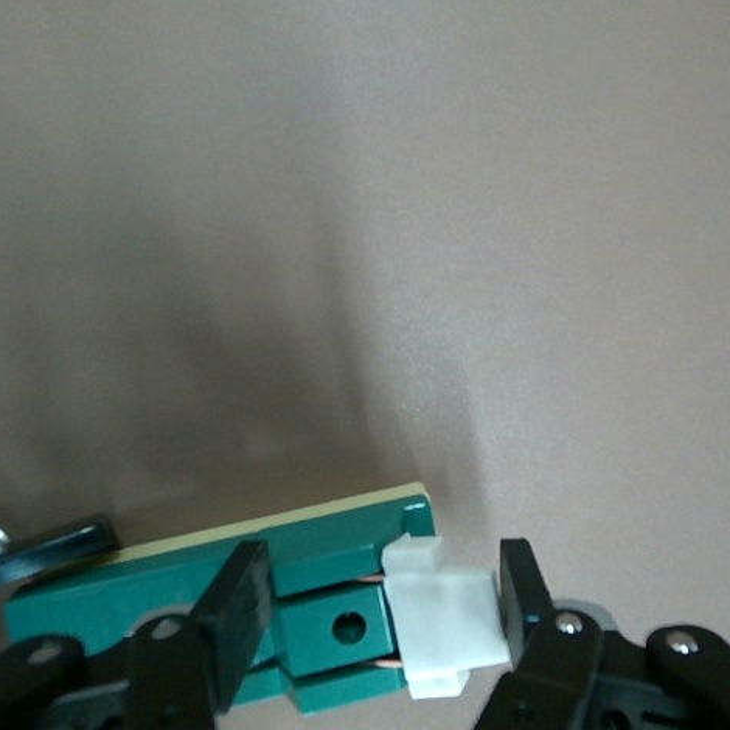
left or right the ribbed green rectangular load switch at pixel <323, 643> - left
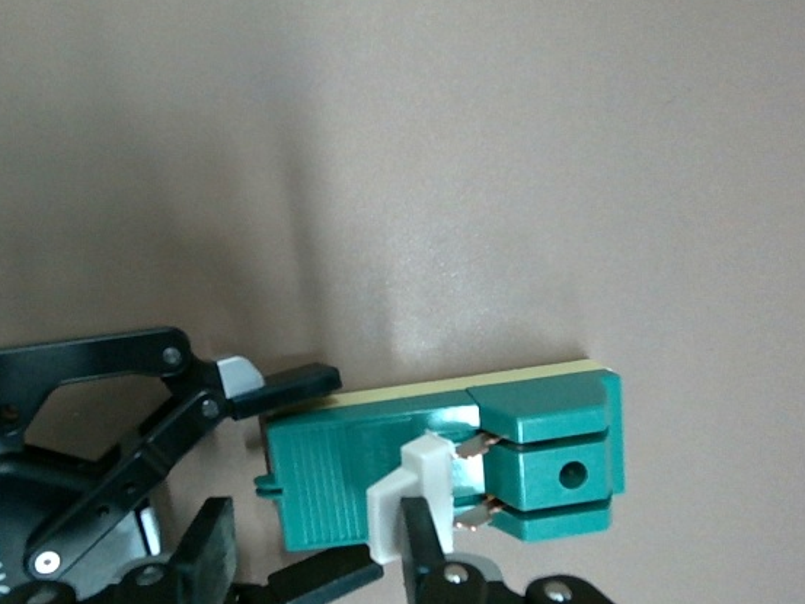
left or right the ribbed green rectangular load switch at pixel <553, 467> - right
